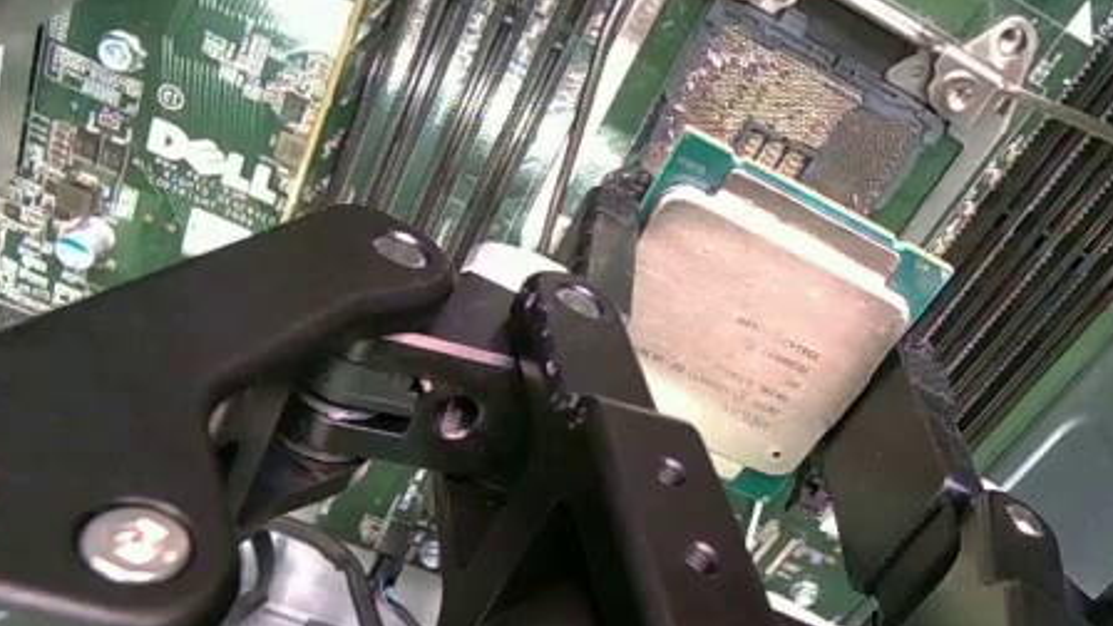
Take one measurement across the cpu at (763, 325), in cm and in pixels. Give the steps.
True size ≈ 4.2 cm
Edge pixels: (637, 246), (862, 388)
Size in pixels = √((862 − 637)² + (388 − 246)²) = 266 px
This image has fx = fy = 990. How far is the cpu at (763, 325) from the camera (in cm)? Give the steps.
Depth = focal length × true size / size in pixels = 990 × 4.2 / 266 = 15.6 cm
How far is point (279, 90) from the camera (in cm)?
19.2
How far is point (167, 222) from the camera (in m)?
0.209
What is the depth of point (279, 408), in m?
0.095
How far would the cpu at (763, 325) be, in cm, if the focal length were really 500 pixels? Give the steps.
Depth = focal length × true size / size in pixels = 500 × 4.2 / 266 = 7.9 cm
